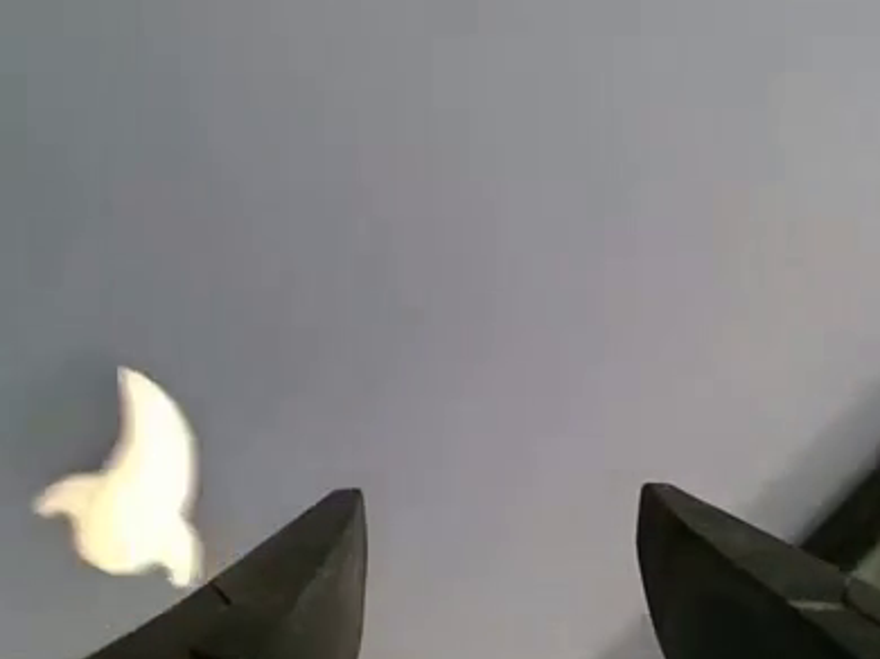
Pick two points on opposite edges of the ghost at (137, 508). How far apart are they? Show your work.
True span ≈ 3.0 cm
Opposite edges: (100, 568), (191, 426)
Span in pixels = √((191 − 100)² + (568 − 426)²) = 169 px
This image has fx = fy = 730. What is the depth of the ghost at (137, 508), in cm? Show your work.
Depth = focal length × true span / span in pixels = 730 × 3.0 / 169 = 13.0 cm
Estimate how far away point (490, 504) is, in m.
0.159
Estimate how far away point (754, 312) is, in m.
0.173
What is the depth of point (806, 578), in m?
0.074
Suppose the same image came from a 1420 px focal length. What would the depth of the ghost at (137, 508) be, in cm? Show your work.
Depth = focal length × true span / span in pixels = 1420 × 3.0 / 169 = 25.2 cm
